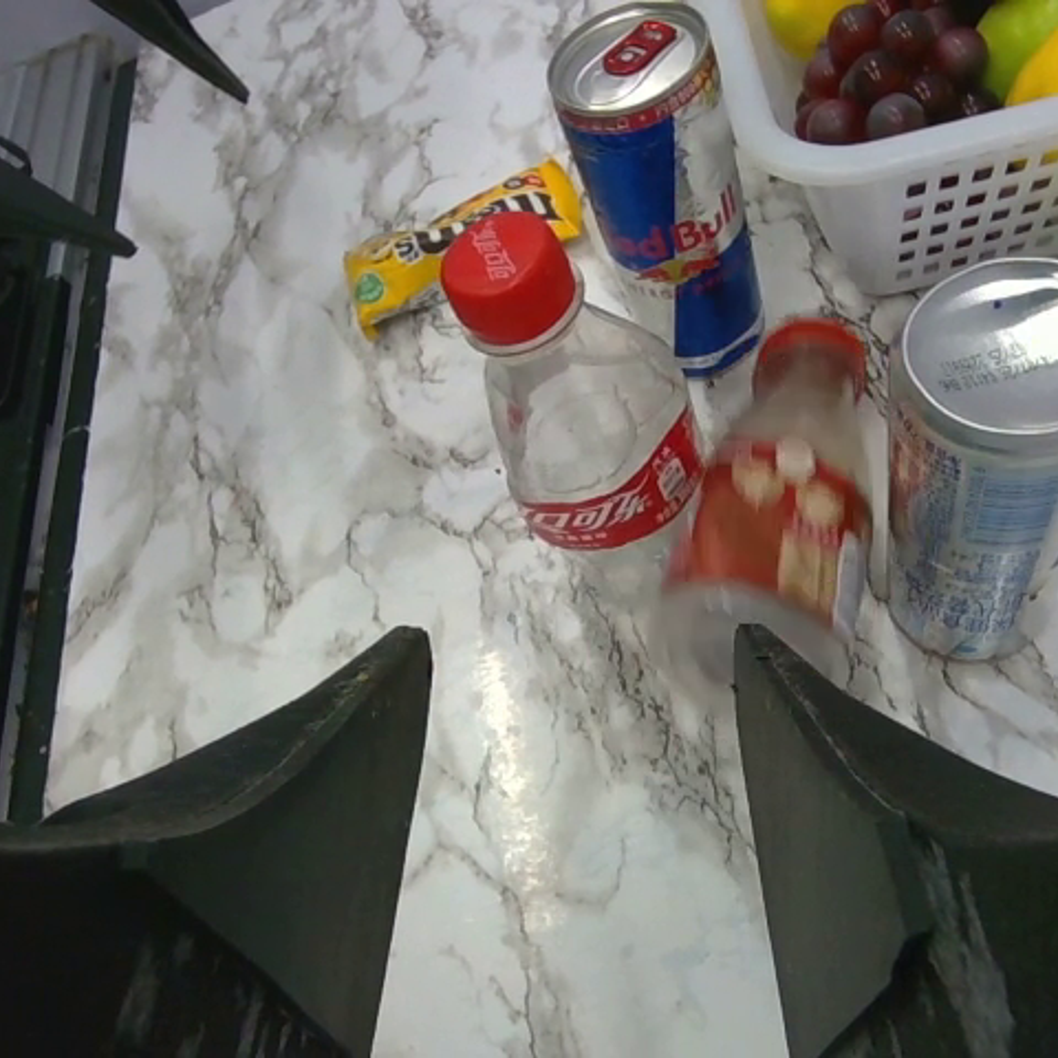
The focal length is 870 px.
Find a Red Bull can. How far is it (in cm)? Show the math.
Location: (664, 177)
Edges: (592, 211), (739, 180)
Span in the image = √((739 - 592)² + (211 - 180)²) = 150 px
Real span ≈ 5.1 cm
Depth = focal length × real span / span in the image = 870 × 5.1 / 150 = 29.6 cm
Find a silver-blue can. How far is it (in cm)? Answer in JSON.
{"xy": [1012, 452], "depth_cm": 17.6}
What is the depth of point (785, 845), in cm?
10.4
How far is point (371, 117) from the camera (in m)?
0.524
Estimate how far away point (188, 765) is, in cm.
8.9
